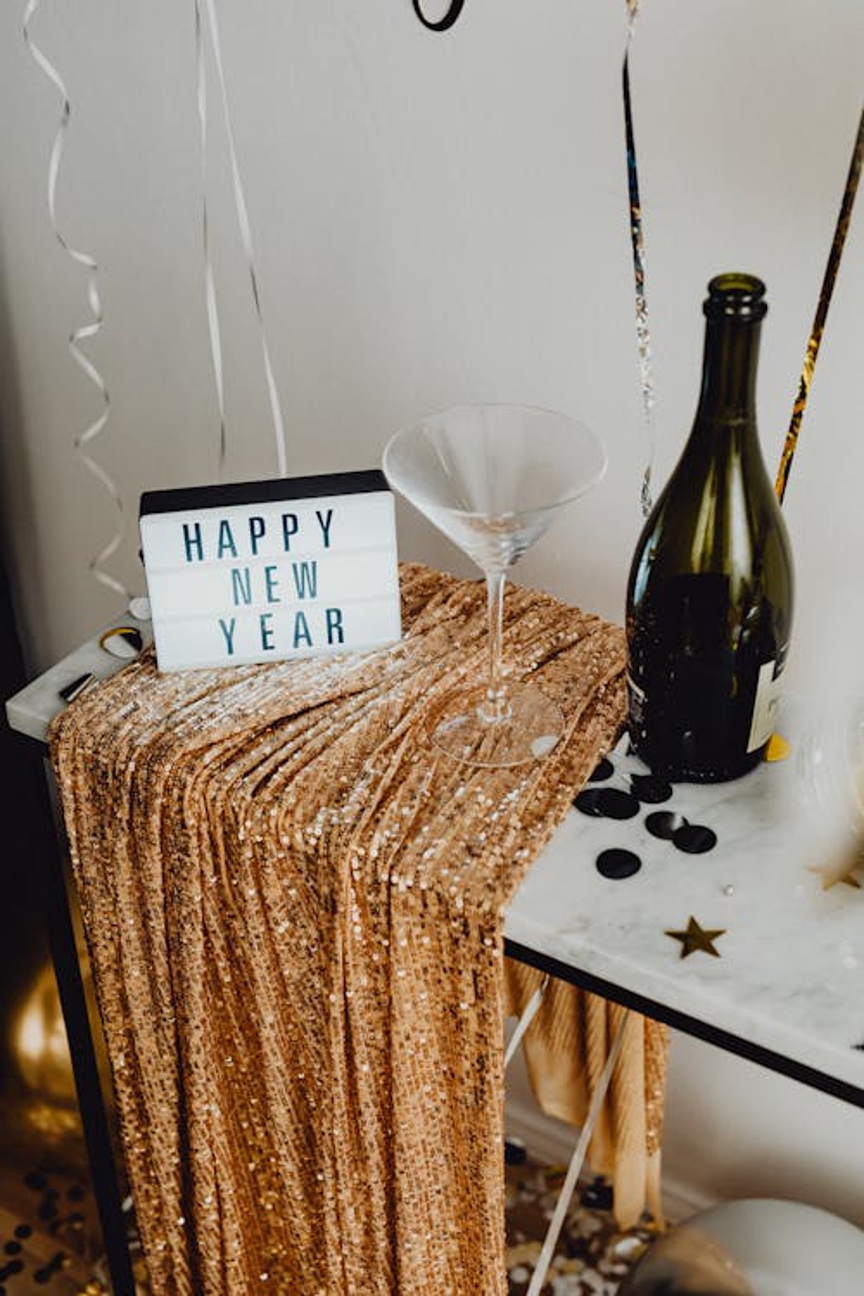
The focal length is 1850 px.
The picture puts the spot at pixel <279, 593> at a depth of 1072 millimetres.
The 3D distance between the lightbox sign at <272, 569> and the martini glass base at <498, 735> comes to 163 millimetres.
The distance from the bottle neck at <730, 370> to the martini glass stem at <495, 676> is 229 millimetres.
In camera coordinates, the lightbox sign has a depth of 1065 millimetres.
